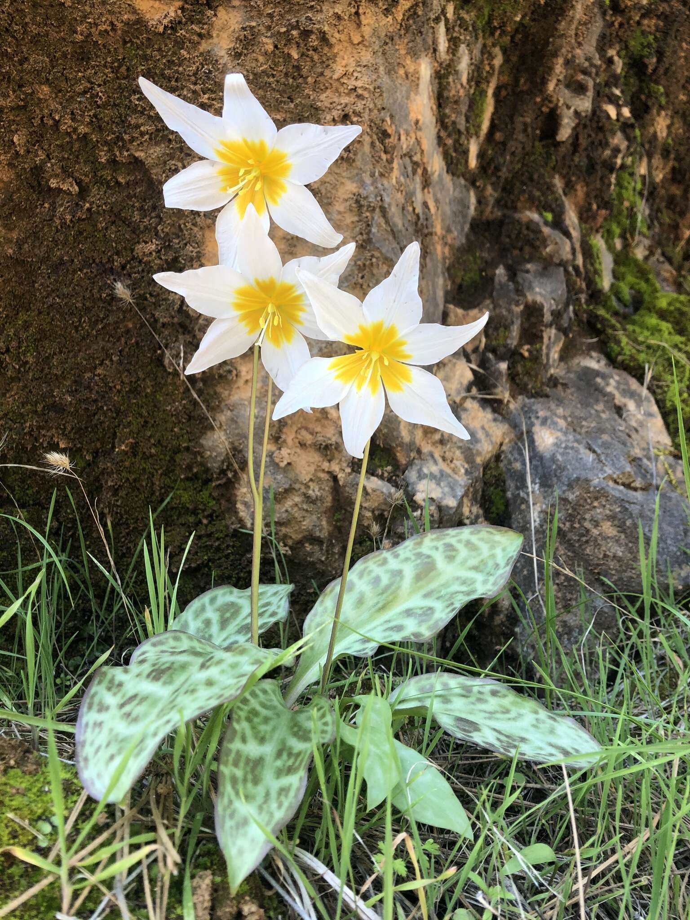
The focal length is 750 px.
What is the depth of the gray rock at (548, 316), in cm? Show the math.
Edges: (537, 263), (541, 383)
Real size ~ 6.5 cm
Size in the image = sqrt((541 - 537)**2 + (383 - 263)**2) = 120 px
Distance = focal length * real size / size in the image = 750 * 6.5 / 120 = 40.6 cm
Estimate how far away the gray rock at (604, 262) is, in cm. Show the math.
Edges: (598, 233), (608, 291)
Real size ~ 3.6 cm
Size in the image = sqrt((608 - 598)**2 + (291 - 233)**2) = 59 px
Distance = focal length * real size / size in the image = 750 * 3.6 / 59 = 45.8 cm
